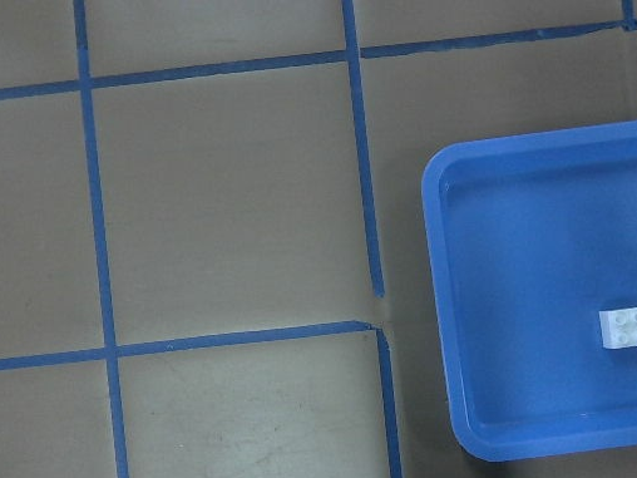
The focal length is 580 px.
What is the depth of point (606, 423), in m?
0.499
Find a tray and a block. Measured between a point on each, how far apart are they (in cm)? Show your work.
Tray: pixel (557, 226), depth ≈ 51.3 cm
Block: pixel (623, 326), depth ≈ 49.1 cm
Gap in the image plane ≈ 10.0 cm
Depth gap = 51.3 - 49.1 = 2.2 cm
Straight-line distance = √(gap in the image plane² + depth gap²) = √(10.0² + 2.2²) = 10.2 cm
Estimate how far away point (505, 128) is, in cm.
51.7
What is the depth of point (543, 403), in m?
0.511
